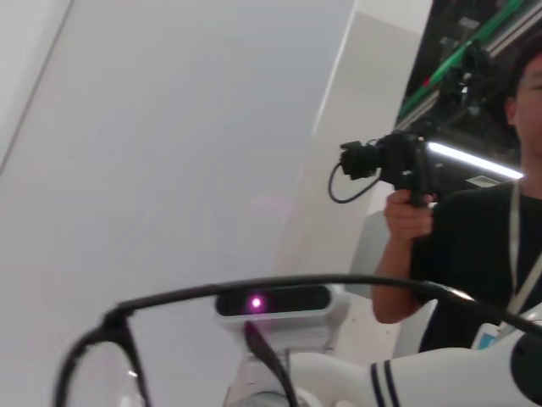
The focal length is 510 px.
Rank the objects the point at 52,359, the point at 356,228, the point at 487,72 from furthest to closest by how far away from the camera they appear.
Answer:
1. the point at 356,228
2. the point at 487,72
3. the point at 52,359

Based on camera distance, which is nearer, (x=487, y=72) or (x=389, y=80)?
(x=487, y=72)

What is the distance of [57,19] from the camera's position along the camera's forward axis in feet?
2.290

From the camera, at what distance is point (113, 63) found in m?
0.704

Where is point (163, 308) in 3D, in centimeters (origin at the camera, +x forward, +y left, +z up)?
(67.1, 13.2, -13.3)

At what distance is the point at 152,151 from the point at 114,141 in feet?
0.167

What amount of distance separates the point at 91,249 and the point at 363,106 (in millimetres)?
1212

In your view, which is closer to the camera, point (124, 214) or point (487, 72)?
point (124, 214)

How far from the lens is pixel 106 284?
671 mm

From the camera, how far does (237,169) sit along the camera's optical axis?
69.5cm

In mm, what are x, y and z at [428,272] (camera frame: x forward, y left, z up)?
(1036, -325, -133)

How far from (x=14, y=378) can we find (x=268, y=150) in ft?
1.426

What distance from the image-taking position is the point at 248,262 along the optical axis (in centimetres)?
68.0

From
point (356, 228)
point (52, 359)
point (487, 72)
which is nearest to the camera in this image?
point (52, 359)

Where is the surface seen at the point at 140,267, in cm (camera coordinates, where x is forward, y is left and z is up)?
(67.6, 16.4, -8.1)

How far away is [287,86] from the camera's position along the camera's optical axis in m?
0.713

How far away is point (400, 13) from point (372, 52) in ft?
0.572

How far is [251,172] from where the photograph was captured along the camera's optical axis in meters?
0.696

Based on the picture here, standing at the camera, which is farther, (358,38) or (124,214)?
(358,38)

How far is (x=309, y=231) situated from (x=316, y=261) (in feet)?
0.312

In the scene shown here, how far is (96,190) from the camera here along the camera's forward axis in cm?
68.4

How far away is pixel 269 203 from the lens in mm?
691

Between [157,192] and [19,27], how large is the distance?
254 millimetres
